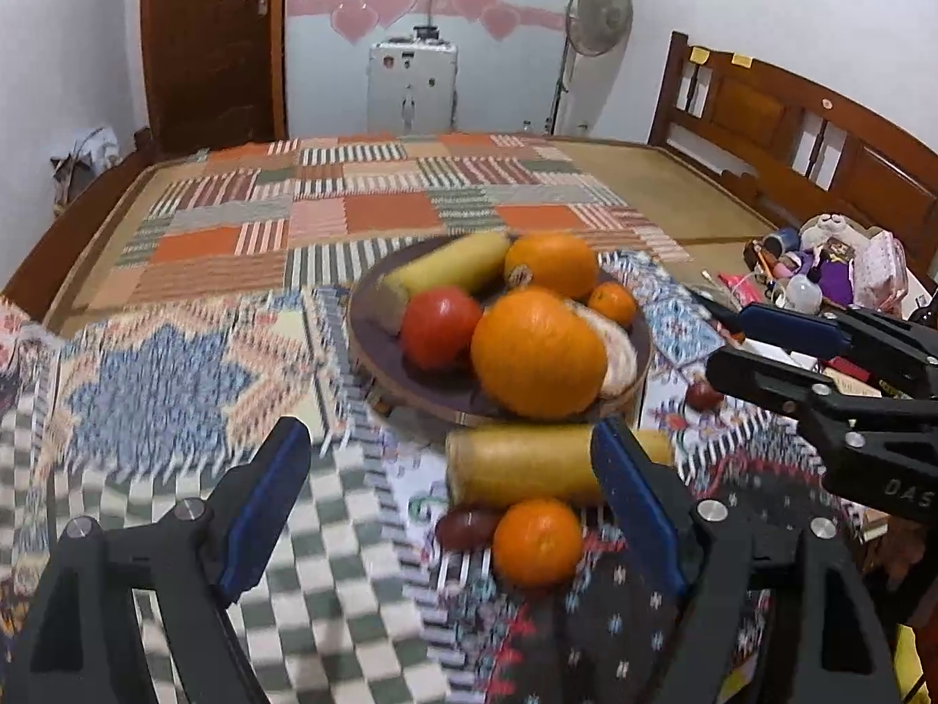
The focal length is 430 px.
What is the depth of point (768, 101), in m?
0.99
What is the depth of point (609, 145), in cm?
145.4
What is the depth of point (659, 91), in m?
1.50
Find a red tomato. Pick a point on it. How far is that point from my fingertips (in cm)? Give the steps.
Where the fingertips would meet: pixel (451, 420), depth ≈ 13.1 cm
Red tomato: pixel (441, 317), depth ≈ 21.9 cm
Forward = object depth − fingertip depth = 21.9 − 13.1 = 8.8 cm
Right of the fingertips ≈ -0.5 cm
Down from the fingertips ≈ -3.0 cm
Total distance = √(forward² + right² + down²) = √(8.8² + (-0.5)² + (-3.0)²) = 9.3 cm
